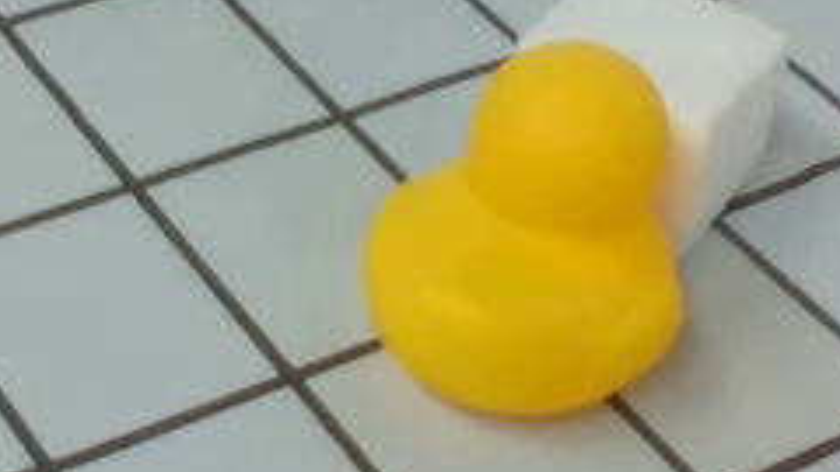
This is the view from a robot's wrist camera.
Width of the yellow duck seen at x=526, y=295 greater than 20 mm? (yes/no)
yes

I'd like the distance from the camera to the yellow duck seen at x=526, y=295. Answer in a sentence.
From the viewpoint of this photo, the yellow duck seen at x=526, y=295 is 29.0 cm away.

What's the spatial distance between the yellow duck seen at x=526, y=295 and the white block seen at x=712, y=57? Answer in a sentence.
The real-world distance between the yellow duck seen at x=526, y=295 and the white block seen at x=712, y=57 is approximately 5.5 cm.

